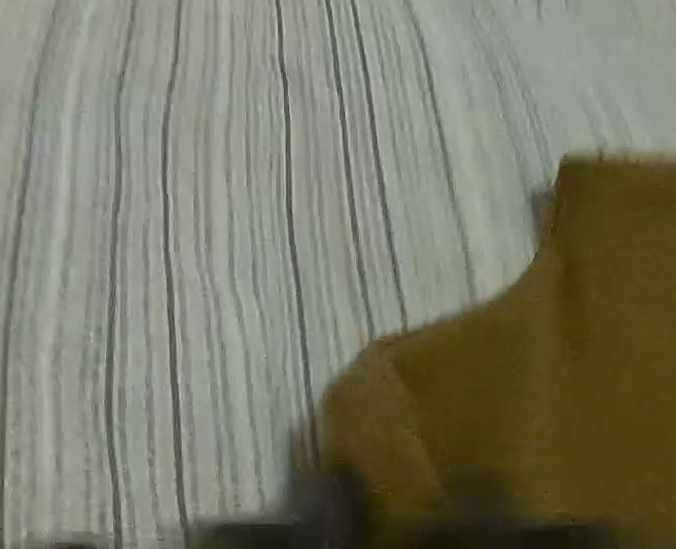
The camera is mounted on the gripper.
Question: Which sits further from the lens, point [96, 269] or point [668, 343]?
Answer: point [668, 343]

Question: Can you tell me whether point [369, 330] or point [355, 428] is closer to the camera?
Answer: point [355, 428]

Question: Seen from the camera, which is farther off, point [96, 84] or point [510, 470]?
Answer: point [96, 84]

Question: Less than 0.3 m from the camera: is that where point [156, 219] is? Answer yes or no.
Answer: yes

Question: If you stretched a string from point [156, 219] straight to point [96, 84], how long would it be?
Answer: 0.052 m

Question: What's the spatial distance between point [369, 330] and point [668, 343]?
Answer: 0.099 m

Question: Measure point [96, 269] to point [510, 470], straight line.
Answer: 0.113 m

